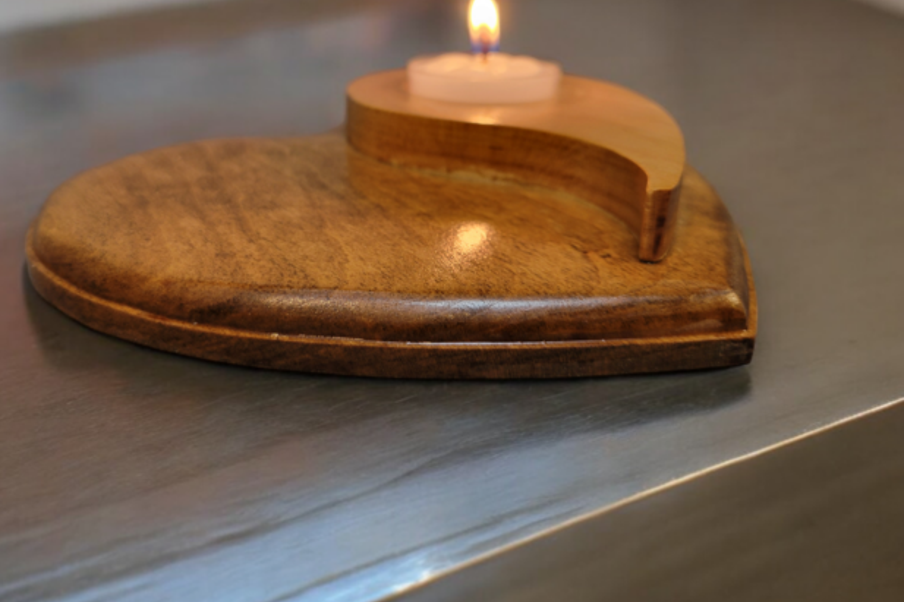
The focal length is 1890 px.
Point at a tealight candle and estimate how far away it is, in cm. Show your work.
Pixel: (482, 68)
Opposite edges: (409, 65), (561, 72)
Size in the image = √((561 − 409)² + (72 − 65)²) = 152 px
Physical size ≈ 3.9 cm
Depth = focal length × physical size ÷ size in the image = 1890 × 3.9 ÷ 152 = 48.5 cm
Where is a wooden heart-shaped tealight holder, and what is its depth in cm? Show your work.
Pixel: (413, 246)
Opposite edges: (27, 246), (742, 246)
Size in the image = 742 − 27 = 715 px
Physical size ≈ 16.5 cm
Depth = focal length × physical size ÷ size in the image = 1890 × 16.5 ÷ 715 = 43.6 cm
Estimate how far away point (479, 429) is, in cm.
40.0
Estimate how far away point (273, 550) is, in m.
0.37
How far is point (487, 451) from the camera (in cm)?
39.3
